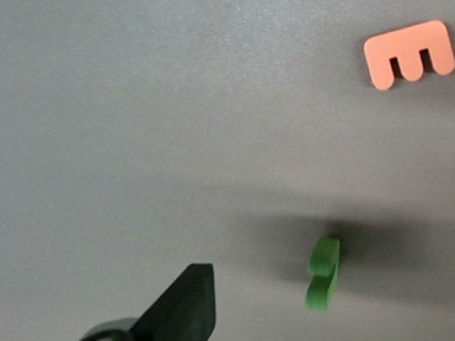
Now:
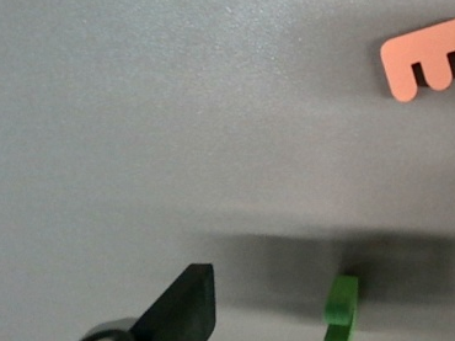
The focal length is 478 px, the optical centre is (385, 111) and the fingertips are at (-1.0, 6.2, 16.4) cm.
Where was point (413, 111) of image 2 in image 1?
[390, 99]
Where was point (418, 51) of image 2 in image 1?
[396, 48]
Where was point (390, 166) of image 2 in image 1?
[370, 145]
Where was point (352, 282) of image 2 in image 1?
[334, 243]
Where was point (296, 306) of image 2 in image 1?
[285, 264]
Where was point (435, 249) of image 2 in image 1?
[407, 219]
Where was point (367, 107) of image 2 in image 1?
[351, 94]
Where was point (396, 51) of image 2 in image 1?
[377, 47]
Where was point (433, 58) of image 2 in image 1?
[408, 54]
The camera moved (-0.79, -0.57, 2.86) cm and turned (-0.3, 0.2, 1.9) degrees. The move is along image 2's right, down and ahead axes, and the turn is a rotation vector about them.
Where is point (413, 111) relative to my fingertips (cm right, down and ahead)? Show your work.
Same point in image 1: (390, 99)
Lens distortion: small
Without the rotation = (390, 99) rotated by (0.3, -0.2, -1.9) degrees = (388, 96)
Shift in x = 388 - 413 = -25 px
Pixels from centre = 388 - 385 = 3 px
Depth = (focal length * move right - pixels from centre * move ahead) / shift = (478 * (-0.79) - 3 * 2.86) / (-25) = (-377.62 - 8.58) / (-25) = -386.2 / (-25) = 15.4 cm
Right of the camera = (x - centre x) * depth / focal length = (413 - 385) * 15.4 / 478 = 0.9 cm
Down from the camera = (y - centre y) * depth / focal length = (111 - 111) * 15.4 / 478 = 0.0 cm
From the fingertips = (right, down, depth) - fingertips = (0.9, 0.0, 15.4) - (-1.0, 6.2, 16.4) = (1.9, -6.2, -1.0) cm
Would the fingertips close on that exact spot? no
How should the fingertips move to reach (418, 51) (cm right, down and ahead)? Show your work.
Same point in image 1: (396, 48)
Lens distortion: small
Without the rotation = (396, 48) rotated by (0.3, -0.2, -1.9) degrees = (392, 45)
Shift in x = 392 - 418 = -26 px
Pixels from centre = 392 - 385 = 7 px
Depth = (focal length * move right - pixels from centre * move ahead) / shift = (478 * (-0.79) - 7 * 2.86) / (-26) = (-377.62 - 20.02) / (-26) = -397.64 / (-26) = 15.3 cm
Right of the camera = (x - centre x) * depth / focal length = (418 - 385) * 15.3 / 478 = 1.1 cm
Down from the camera = (y - centre y) * depth / focal length = (51 - 111) * 15.3 / 478 = -1.9 cm
From the fingertips = (right, down, depth) - fingertips = (1.1, -1.9, 15.3) - (-1.0, 6.2, 16.4) = (2.1, -8.1, -1.1) cm
Would the fingertips close on that exact spot? no
